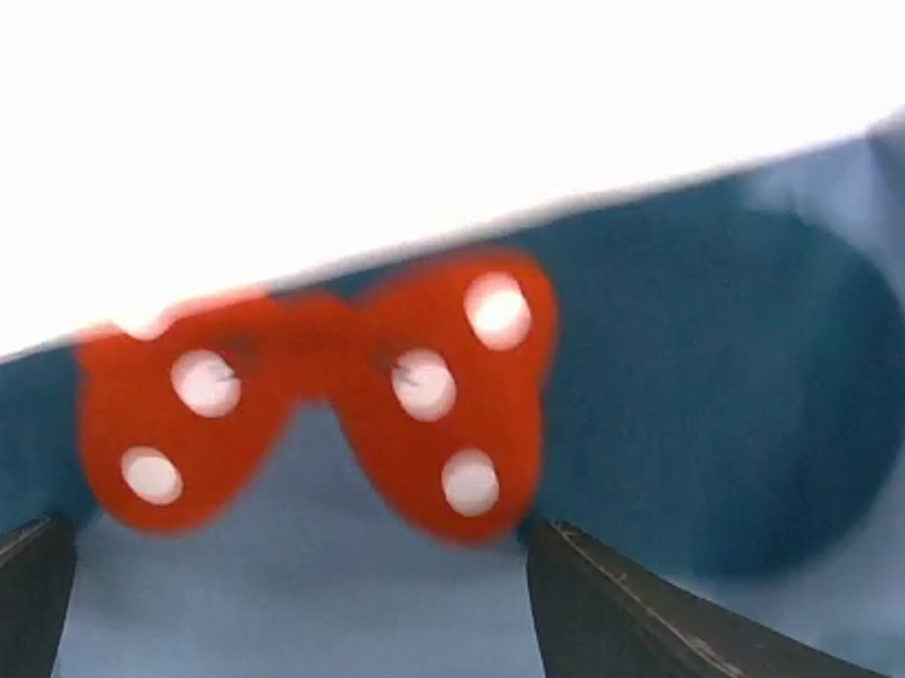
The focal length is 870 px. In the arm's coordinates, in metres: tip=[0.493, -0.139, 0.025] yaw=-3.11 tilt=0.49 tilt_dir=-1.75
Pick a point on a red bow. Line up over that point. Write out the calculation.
Red bow: at (318, 387)
Going straight down, the gripper lands at: (299, 533)
Error right in the image ~ 0.003 m
Error up in the image ~ 0.028 m
Image right, in the arm's axes = (cos(yaw), sin(yaw)) = (cos(-3.11), sin(-3.11)) = (-1.000, -0.032)
Image up, in the arm's axes = (-sin(yaw), cos(yaw)) = (0.032, -1.000)
Move = error right * image right + error up * image up = 0.003 * (-1.000, -0.032) + 0.028 * (0.032, -1.000) = (-0.002, -0.028) m
Goal = tip + move = (0.493, -0.139) + (-0.002, -0.028) = (0.491, -0.167) m
Distance to move = sqrt((-0.002)**2 + (-0.028)**2) = 0.028 m
Lined up already (within 0.02 m)? 0.028 >= 0.02, so no
